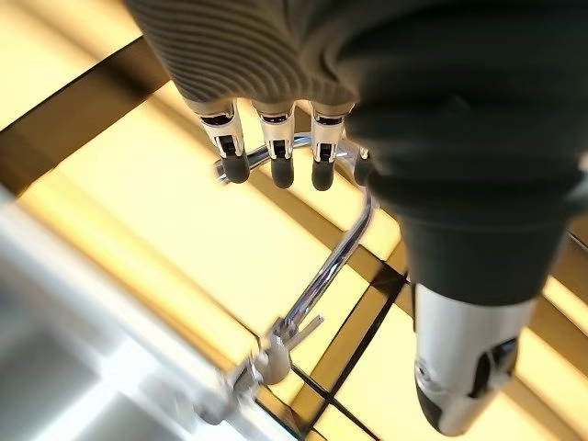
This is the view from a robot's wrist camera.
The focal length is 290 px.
nearer to lens (the point at 220,80 / the point at 514,255) - The point at 514,255
more distant: the point at 231,208 or the point at 488,394 - The point at 231,208
camera depth of the point at 311,84 - 84 millimetres
the point at 448,175 distance from lens - 61 millimetres
